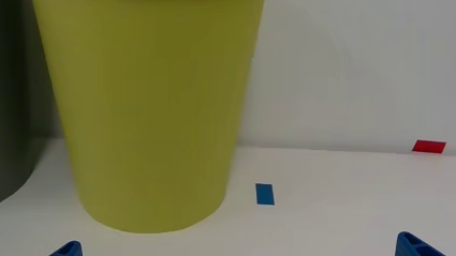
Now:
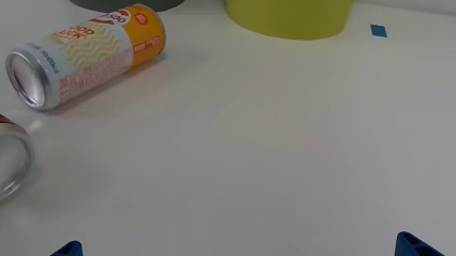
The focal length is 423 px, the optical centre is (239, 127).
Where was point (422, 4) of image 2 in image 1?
[313, 142]
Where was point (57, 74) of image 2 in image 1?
out of view
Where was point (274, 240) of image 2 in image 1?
out of view
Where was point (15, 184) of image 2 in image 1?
out of view
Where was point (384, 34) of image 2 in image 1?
[271, 200]
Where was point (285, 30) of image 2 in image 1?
[148, 223]
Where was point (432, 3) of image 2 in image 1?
[324, 140]
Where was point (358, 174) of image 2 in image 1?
out of view
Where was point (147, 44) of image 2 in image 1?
out of view
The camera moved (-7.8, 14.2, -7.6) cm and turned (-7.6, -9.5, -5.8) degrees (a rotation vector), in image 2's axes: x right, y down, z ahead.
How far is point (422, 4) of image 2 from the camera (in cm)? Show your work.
Match in image 1: (313, 142)
Lens distortion: small
Corrected for the turn = (313, 142) rotated by (7.6, 9.5, 5.8) degrees = (389, 97)
Parallax in y = 97 − 4 = 93 px
Pixels from centre = 97 − 127 = -30 px
Depth = (focal length × move down − pixels from centre × move ahead) / parallax = (423 × 14.2 − (-30) × (-7.6)) / 93 = (6006.6 − 228) / 93 = 5778.6 / 93 = 62.1 cm
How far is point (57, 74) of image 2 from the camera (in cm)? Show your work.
Match in image 1: out of view, so can't triangulate
Estimated depth ≈ 30.9 cm
